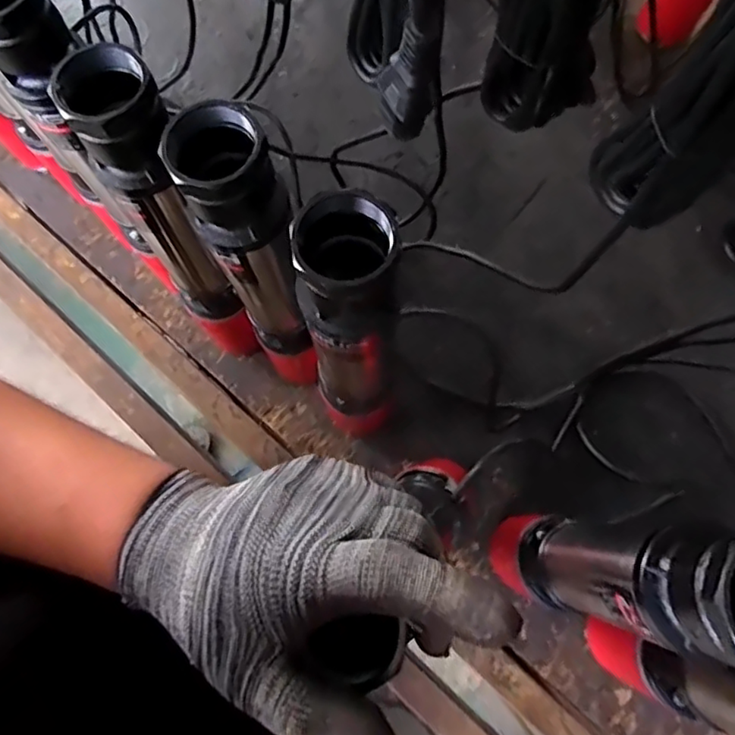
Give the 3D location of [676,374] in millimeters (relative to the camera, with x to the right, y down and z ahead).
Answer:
(352, 5, 691)

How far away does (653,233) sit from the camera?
2.362 ft

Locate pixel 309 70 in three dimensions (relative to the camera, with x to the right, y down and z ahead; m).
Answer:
(-0.085, -0.441, 0.831)

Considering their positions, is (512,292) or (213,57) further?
(213,57)

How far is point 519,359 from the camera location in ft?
2.362

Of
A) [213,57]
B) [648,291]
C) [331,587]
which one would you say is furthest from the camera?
[213,57]

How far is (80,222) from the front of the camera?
0.791 metres

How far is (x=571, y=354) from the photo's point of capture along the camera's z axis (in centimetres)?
72.2

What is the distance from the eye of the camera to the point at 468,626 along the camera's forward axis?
21.1cm

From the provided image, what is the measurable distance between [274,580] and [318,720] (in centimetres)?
5.5

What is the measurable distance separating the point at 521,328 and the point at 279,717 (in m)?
0.572

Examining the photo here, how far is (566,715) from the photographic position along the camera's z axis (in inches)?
25.76

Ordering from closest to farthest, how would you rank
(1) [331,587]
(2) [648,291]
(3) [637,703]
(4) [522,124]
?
(1) [331,587] → (4) [522,124] → (3) [637,703] → (2) [648,291]

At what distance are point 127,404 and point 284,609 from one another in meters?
0.539

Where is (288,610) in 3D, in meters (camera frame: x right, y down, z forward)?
(-0.030, 0.089, 0.230)

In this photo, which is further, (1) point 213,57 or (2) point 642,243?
(1) point 213,57

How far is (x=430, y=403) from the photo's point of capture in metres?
0.670

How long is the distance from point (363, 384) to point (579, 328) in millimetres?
335

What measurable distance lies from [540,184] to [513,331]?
0.684 feet

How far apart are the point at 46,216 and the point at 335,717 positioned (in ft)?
2.703

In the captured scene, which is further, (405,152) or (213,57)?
(213,57)

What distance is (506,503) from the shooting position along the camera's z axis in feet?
2.237

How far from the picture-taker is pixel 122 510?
0.943 ft
